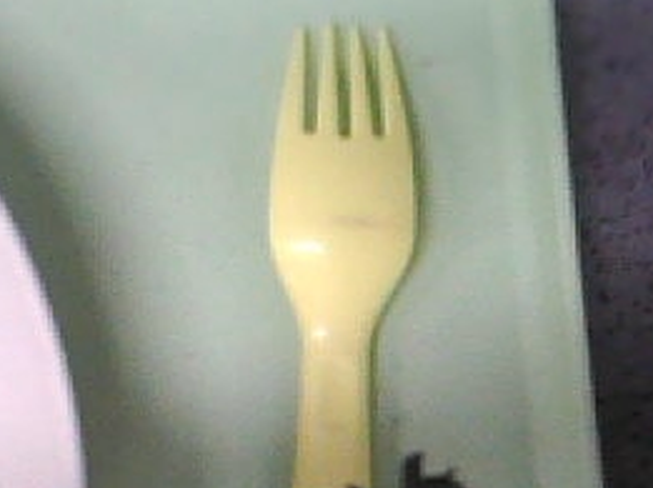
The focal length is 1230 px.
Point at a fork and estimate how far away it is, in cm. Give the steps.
Position in the image: (341, 223)
Endpoints: (276, 264), (409, 264)
Span in pixels = 409 - 276 = 133 px
True span ≈ 2.3 cm
Depth = focal length * true span / span in pixels = 1230 * 2.3 / 133 = 21.3 cm
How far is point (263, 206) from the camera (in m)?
0.224
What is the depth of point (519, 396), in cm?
22.0
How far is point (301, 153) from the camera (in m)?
0.218
